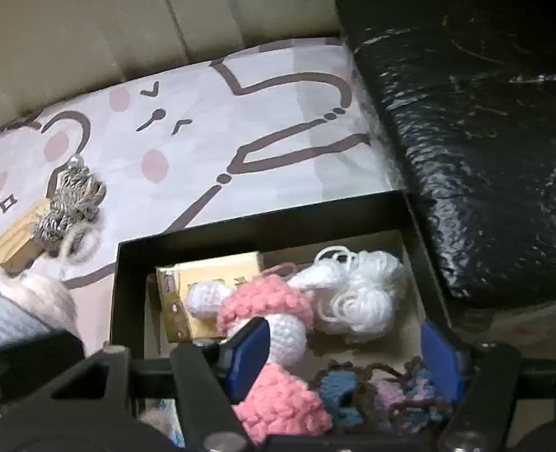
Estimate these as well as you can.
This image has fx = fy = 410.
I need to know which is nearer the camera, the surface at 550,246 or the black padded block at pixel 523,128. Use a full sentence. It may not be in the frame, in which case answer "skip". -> The nearer to the camera, of the surface at 550,246 and the black padded block at pixel 523,128, is the surface at 550,246.
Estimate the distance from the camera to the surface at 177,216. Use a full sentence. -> From the look of it, the surface at 177,216 is 14.4 inches from the camera.
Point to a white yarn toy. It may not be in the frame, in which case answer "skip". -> 362,291
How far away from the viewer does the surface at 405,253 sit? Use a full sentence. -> The photo places the surface at 405,253 at a depth of 11.1 inches.
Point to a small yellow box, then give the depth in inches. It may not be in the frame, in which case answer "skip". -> 218,269, 10.9 inches
